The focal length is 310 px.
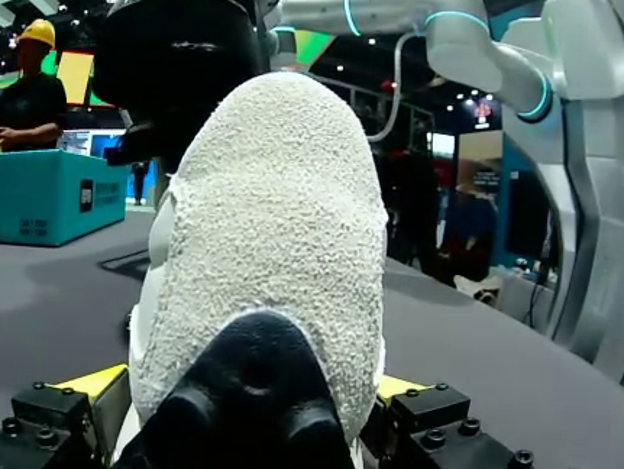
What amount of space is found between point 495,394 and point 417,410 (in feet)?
0.503

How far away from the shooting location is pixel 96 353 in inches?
5.25

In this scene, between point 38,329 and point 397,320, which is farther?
point 397,320

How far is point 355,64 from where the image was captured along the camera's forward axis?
16.986ft

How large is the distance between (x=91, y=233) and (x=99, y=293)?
0.304 metres

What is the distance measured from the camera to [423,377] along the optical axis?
18.0 cm

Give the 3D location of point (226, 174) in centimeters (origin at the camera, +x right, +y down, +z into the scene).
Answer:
(-2.0, -1.5, 7.1)

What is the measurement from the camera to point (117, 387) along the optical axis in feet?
0.247

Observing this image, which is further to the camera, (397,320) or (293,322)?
(397,320)

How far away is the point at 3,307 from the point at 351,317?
25.1cm

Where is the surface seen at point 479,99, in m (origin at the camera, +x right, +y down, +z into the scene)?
(2.630, -2.059, 3.831)

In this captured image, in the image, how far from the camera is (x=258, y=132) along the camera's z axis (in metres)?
0.075

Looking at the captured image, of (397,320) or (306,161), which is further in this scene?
(397,320)

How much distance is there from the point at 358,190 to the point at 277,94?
0.111 feet

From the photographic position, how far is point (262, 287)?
0.064 m

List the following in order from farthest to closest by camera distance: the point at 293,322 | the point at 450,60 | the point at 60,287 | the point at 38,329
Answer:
1. the point at 450,60
2. the point at 60,287
3. the point at 38,329
4. the point at 293,322

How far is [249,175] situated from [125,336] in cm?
15.8

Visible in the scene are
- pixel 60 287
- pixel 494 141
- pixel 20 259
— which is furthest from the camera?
pixel 494 141

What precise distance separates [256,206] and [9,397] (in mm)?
145

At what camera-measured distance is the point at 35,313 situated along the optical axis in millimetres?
149

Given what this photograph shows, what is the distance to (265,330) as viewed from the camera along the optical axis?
5.8cm

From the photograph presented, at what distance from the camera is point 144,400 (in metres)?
0.056

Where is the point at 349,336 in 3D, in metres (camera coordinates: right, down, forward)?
(0.009, 0.022, 0.065)
